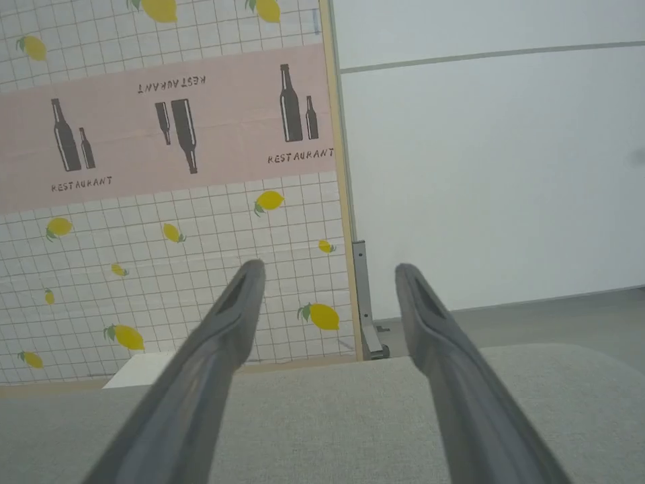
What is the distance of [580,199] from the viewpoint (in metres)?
0.982

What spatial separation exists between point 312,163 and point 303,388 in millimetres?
541

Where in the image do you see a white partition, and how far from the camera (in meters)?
[512,168], 0.962 meters

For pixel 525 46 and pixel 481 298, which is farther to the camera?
pixel 481 298

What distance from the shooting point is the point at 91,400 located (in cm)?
43.2

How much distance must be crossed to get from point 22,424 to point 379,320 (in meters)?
0.874

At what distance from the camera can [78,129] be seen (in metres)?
0.782

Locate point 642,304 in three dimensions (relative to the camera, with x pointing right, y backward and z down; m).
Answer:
(1.041, -1.052, 0.202)

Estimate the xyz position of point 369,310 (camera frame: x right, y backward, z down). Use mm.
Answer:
(149, -1055, 220)

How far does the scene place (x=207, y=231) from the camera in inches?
33.21

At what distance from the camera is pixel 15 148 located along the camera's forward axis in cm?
79.1

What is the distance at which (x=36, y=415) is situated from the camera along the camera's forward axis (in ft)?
1.348

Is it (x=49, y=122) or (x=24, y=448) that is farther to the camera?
(x=49, y=122)

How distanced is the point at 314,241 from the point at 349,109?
387 millimetres

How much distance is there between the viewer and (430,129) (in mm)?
937

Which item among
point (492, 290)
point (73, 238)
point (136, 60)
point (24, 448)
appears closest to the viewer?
point (24, 448)

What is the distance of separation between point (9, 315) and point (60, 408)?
2.389 ft

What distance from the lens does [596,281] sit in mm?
1045
